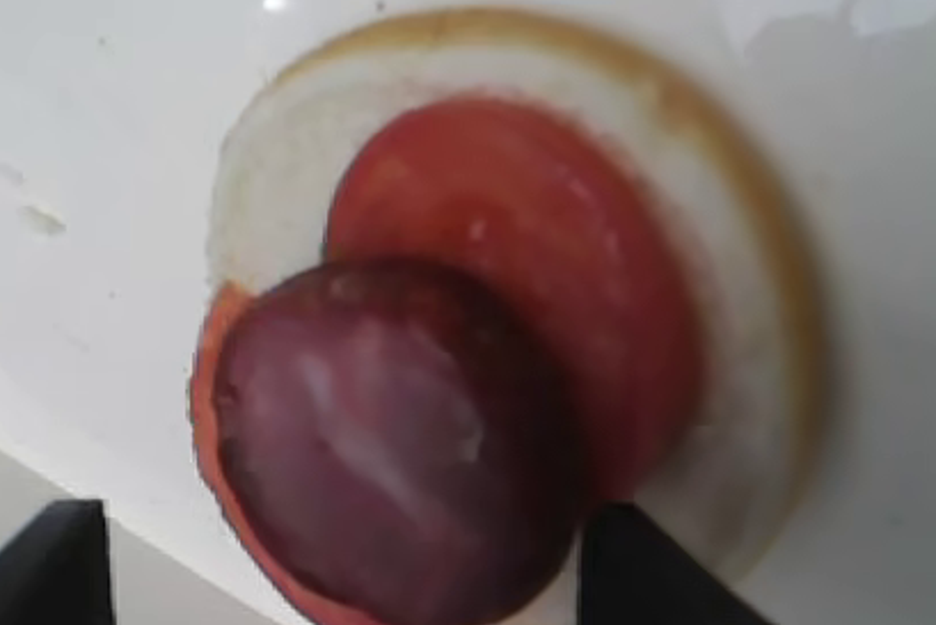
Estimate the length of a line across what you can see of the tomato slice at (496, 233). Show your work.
Real span ≈ 5.2 cm
Edges: (384, 129), (693, 416)
Apparent span = √((693 - 384)² + (416 - 129)²) = 422 px
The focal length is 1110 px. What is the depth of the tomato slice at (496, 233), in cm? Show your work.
Depth = focal length × real span / apparent span = 1110 × 5.2 / 422 = 13.7 cm
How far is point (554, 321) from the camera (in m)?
0.134
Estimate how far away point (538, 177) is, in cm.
13.1
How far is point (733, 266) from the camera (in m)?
0.129
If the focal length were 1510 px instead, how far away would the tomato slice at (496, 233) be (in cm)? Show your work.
Depth = focal length × real span / apparent span = 1510 × 5.2 / 422 = 18.6 cm
